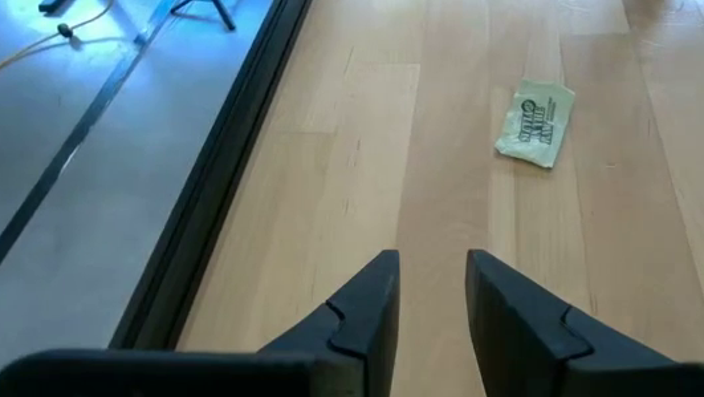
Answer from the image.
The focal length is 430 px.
The photo places the spot at column 558, row 292 at a depth of 19.3 cm.
The photo places the spot at column 310, row 90 at a depth of 30.4 cm.
The photo places the spot at column 35, row 218 at a depth of 147.7 cm.
The photo places the spot at column 488, row 102 at a depth of 26.9 cm.
The photo places the spot at column 613, row 68 at a depth of 26.7 cm.
